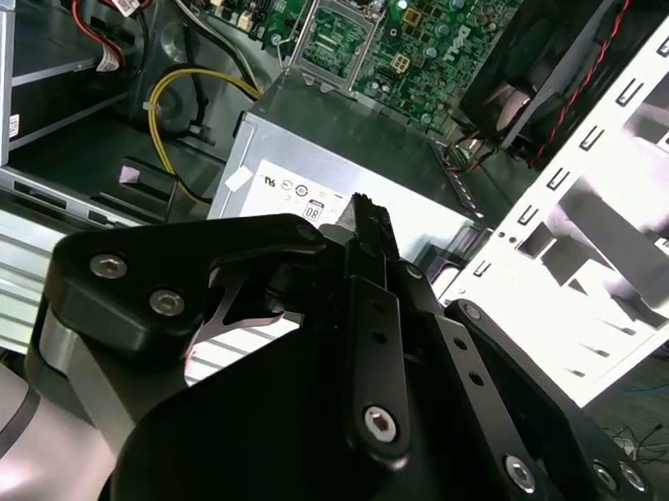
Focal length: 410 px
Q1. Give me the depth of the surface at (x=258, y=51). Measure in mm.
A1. 324

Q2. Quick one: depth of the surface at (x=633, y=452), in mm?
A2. 2010

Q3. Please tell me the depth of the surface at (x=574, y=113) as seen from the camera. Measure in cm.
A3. 18.8

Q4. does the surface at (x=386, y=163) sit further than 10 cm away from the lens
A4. yes

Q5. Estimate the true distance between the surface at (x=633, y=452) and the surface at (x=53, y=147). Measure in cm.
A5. 263.3

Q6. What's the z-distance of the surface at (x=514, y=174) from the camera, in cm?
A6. 24.7

